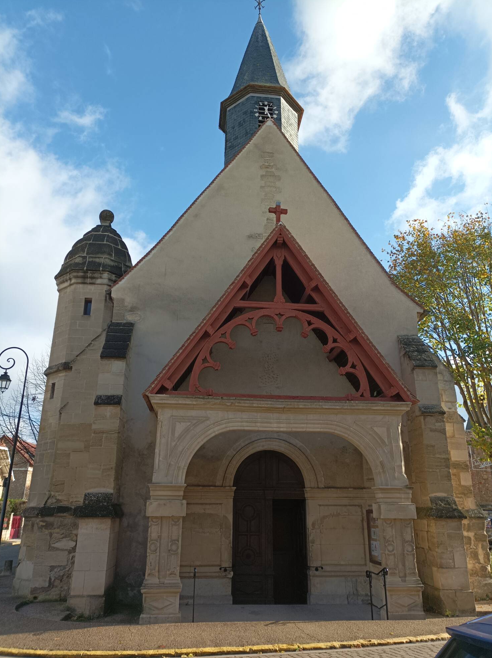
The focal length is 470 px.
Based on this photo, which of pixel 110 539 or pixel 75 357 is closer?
pixel 110 539

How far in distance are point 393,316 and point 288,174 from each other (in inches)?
185

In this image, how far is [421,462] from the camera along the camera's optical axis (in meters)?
9.37

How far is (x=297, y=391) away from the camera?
34.3 feet

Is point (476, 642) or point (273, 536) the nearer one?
point (476, 642)

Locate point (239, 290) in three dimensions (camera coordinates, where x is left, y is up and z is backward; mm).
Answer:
(126, 703, -8548)

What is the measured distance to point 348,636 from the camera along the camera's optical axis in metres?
6.39

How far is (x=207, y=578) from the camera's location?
9171 mm

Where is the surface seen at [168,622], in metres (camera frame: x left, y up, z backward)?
(1.13, -4.31, -6.92)

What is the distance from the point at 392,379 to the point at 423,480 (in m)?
2.50

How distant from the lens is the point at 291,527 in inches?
412

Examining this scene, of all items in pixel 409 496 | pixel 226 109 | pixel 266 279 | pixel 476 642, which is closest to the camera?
pixel 476 642

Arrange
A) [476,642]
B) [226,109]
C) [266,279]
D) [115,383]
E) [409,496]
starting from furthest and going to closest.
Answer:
1. [226,109]
2. [266,279]
3. [115,383]
4. [409,496]
5. [476,642]

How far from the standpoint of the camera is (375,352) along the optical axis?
8.22m

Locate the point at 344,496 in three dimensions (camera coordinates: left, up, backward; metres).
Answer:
(-2.08, -3.52, -9.92)

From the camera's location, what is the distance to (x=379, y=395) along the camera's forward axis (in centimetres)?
970

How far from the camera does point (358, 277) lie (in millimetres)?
11677

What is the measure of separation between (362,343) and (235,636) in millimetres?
4859

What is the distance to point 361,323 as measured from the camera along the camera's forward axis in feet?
36.8

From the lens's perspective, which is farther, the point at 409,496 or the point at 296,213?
the point at 296,213

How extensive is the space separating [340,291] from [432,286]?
24.7 ft

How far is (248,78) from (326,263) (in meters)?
10.0

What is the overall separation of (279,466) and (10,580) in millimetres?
8506
